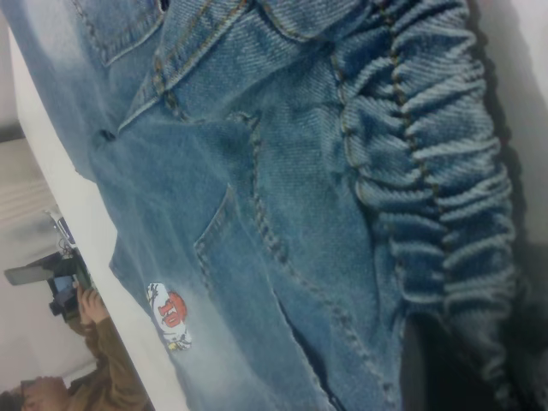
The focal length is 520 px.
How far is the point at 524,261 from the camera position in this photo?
0.131 meters

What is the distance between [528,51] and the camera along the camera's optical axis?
109mm

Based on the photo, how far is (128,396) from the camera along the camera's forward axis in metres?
1.783

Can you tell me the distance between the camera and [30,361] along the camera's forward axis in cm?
320.5

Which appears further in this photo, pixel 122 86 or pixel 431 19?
pixel 122 86

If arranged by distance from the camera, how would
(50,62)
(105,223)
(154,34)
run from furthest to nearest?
(105,223) → (50,62) → (154,34)

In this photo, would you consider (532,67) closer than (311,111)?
Yes

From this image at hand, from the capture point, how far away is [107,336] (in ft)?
6.221

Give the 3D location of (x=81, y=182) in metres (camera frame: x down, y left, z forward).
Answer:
(-0.036, 0.233, 0.648)

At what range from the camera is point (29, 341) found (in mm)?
3208

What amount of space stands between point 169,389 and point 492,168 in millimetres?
615

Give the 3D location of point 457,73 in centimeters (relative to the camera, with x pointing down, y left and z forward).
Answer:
(-3.2, -4.3, 12.0)

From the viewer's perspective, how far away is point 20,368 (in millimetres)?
3180

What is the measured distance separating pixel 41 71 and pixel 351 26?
1.251ft

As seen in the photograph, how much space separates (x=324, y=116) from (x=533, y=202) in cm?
5.9

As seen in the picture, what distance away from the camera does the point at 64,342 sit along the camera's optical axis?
10.830ft

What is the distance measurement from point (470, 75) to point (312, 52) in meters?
0.043

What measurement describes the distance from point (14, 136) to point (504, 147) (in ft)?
3.587

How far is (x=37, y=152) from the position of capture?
916 millimetres

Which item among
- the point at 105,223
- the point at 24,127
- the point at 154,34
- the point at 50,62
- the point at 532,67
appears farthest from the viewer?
the point at 24,127

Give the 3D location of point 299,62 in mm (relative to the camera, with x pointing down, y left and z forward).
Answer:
(-42, -8, 147)

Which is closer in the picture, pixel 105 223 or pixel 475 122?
pixel 475 122

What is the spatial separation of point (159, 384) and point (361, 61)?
26.68 inches
